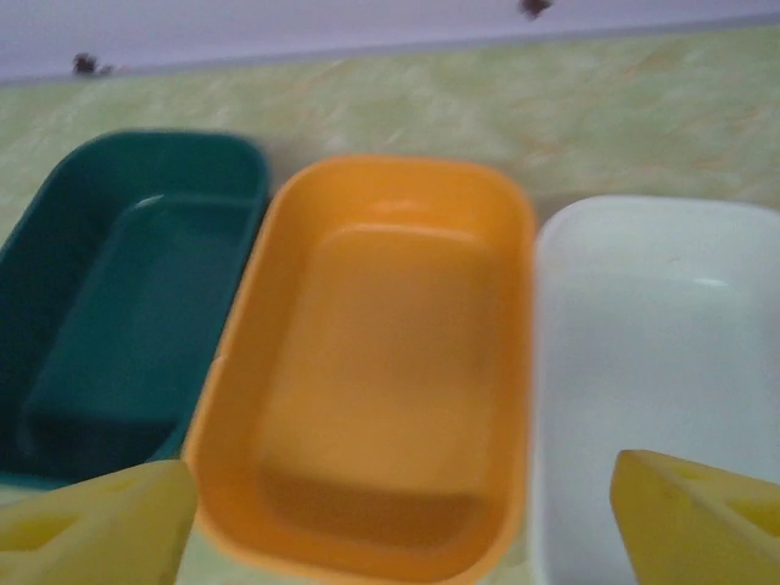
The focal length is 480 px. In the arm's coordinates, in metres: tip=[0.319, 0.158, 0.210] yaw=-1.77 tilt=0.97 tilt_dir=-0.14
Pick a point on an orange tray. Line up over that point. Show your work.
Orange tray: at (356, 444)
Spot straight below the gripper: (436, 540)
Error right in the picture ≈ -0.044 m
Error up in the picture ≈ 0.053 m
Picture right, in the arm's axes = (cos(yaw), sin(yaw)) = (cos(-1.77), sin(-1.77)) = (-0.198, -0.980)
Picture up, in the arm's axes = (-sin(yaw), cos(yaw)) = (0.980, -0.198)
Move = error right × picture right + error up × picture up = -0.044 × (-0.198, -0.980) + 0.053 × (0.980, -0.198) = (0.061, 0.033) m
New position = tip + move = (0.319, 0.158) + (0.061, 0.033) = (0.380, 0.191) m
Length of the move = √(0.061² + 0.033²) = 0.069 m
Already lined up (within 0.02 m)? 0.069 ≥ 0.02, so no
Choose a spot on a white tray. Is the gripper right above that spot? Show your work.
White tray: at (659, 313)
Spot straight below the gripper: (436, 540)
Error right in the picture ≈ 0.155 m
Error up in the picture ≈ 0.127 m
Picture right, in the arm's axes = (cos(yaw), sin(yaw)) = (cos(-1.77), sin(-1.77)) = (-0.198, -0.980)
Picture up, in the arm's axes = (-sin(yaw), cos(yaw)) = (0.980, -0.198)
Move = error right × picture right + error up × picture up = 0.155 × (-0.198, -0.980) + 0.127 × (0.980, -0.198) = (0.094, -0.177) m
New position = tip + move = (0.319, 0.158) + (0.094, -0.177) = (0.413, -0.019) m
Length of the move = √(0.094² + (-0.177)²) = 0.200 m
Lined up (within 0.02 m)? 0.200 ≥ 0.02, so no
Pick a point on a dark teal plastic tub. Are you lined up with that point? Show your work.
Dark teal plastic tub: at (123, 258)
Spot straight below the gripper: (436, 540)
Error right in the picture ≈ -0.230 m
Error up in the picture ≈ 0.199 m
Picture right, in the arm's axes = (cos(yaw), sin(yaw)) = (cos(-1.77), sin(-1.77)) = (-0.198, -0.980)
Picture up, in the arm's axes = (-sin(yaw), cos(yaw)) = (0.980, -0.198)
Move = error right × picture right + error up × picture up = -0.230 × (-0.198, -0.980) + 0.199 × (0.980, -0.198) = (0.241, 0.186) m
New position = tip + move = (0.319, 0.158) + (0.241, 0.186) = (0.560, 0.344) m
Length of the move = √(0.241² + 0.186²) = 0.304 m
Lined up (within 0.02 m)? 0.304 ≥ 0.02, so no
